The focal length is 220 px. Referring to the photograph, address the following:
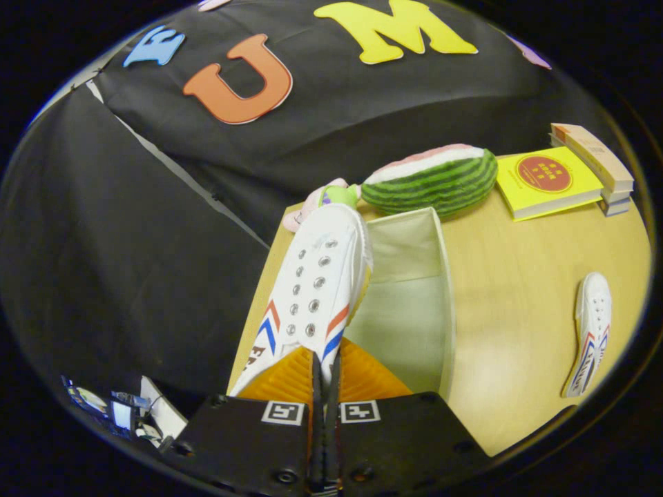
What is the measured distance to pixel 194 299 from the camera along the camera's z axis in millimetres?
712

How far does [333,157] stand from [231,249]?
56.4cm

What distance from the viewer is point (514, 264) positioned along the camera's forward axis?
0.282 metres

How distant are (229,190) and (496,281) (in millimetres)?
838

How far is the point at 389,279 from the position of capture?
0.379m

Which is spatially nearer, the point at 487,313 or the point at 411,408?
the point at 411,408

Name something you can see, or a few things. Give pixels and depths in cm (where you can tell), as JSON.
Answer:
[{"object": "books", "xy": [567, 180]}, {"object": "box", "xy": [422, 304], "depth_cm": 33.0}, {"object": "white shoe", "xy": [318, 289], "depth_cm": 14.8}]

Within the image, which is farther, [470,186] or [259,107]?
[259,107]

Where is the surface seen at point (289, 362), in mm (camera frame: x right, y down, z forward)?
(-23, 73, 107)

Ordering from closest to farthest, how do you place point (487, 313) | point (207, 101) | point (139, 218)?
point (487, 313) < point (207, 101) < point (139, 218)

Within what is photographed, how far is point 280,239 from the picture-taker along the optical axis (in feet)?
2.132

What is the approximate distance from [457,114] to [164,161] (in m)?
1.004

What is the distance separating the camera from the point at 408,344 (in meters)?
0.300

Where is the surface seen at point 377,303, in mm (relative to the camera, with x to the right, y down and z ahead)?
(81, 110, 373)

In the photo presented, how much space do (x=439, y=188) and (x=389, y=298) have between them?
0.775ft

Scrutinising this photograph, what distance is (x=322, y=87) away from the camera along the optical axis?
0.418m

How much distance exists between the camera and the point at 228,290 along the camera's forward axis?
0.820 meters

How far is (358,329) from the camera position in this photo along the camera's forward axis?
0.361 m
